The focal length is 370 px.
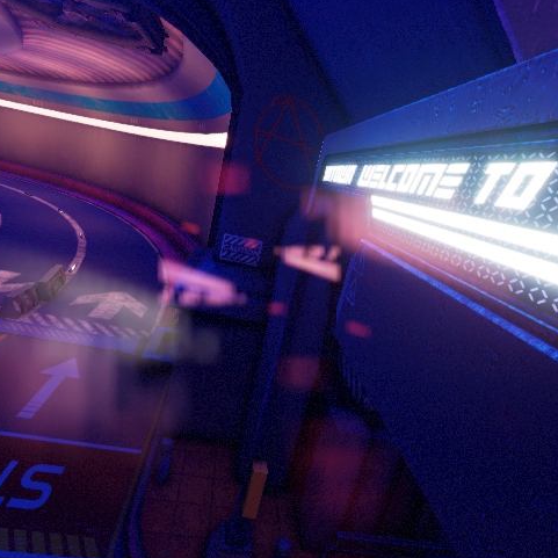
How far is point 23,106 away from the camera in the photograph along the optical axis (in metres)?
42.9

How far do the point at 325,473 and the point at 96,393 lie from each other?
6.90m

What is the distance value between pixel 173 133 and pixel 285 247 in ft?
92.0

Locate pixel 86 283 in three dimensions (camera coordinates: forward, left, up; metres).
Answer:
(17.50, 9.31, -0.21)

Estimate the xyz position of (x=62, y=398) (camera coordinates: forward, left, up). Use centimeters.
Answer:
(975, 583, -319)

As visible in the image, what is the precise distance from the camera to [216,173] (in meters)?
22.8

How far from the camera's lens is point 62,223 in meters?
27.3

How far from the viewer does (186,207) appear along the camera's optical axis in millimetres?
28405

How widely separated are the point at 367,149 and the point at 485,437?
7.61 ft

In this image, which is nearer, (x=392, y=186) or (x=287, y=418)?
(x=392, y=186)

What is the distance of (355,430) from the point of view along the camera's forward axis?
6.67 metres

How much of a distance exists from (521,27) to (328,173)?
2.02 metres

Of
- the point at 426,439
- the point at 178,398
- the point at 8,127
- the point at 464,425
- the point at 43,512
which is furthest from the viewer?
the point at 8,127

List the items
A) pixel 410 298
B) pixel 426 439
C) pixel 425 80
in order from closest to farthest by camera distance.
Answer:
1. pixel 426 439
2. pixel 410 298
3. pixel 425 80

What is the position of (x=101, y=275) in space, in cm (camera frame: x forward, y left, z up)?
(1896, 929, 20)

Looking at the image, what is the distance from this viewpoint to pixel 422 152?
82.7 inches

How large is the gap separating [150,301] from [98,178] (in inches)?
1173

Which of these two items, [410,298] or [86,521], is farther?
[86,521]

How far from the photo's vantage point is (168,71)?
22.6 metres

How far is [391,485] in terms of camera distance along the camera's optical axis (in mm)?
7200

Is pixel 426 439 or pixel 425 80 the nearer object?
pixel 426 439

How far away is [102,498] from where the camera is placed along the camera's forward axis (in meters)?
7.39

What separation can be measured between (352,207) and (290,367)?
379 centimetres
